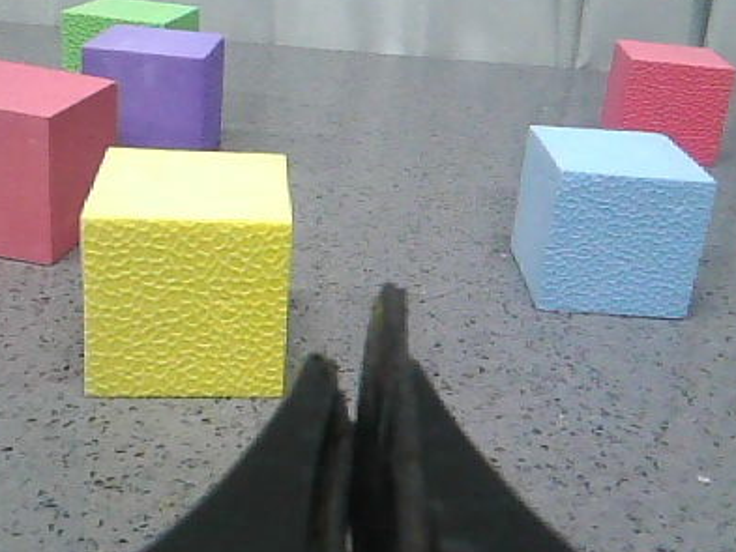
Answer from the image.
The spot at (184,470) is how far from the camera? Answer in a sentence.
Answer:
It's about 25.5 cm away.
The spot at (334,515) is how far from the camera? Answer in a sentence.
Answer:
It's about 9.3 cm away.
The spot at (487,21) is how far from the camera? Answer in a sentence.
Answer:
It's about 75.9 cm away.
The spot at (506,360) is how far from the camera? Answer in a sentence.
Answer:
It's about 32.4 cm away.
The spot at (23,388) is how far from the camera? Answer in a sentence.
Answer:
It's about 28.3 cm away.
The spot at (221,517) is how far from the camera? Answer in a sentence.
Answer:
It's about 7.7 cm away.
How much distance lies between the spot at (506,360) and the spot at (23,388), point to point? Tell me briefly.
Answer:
Estimated: 15.8 cm.
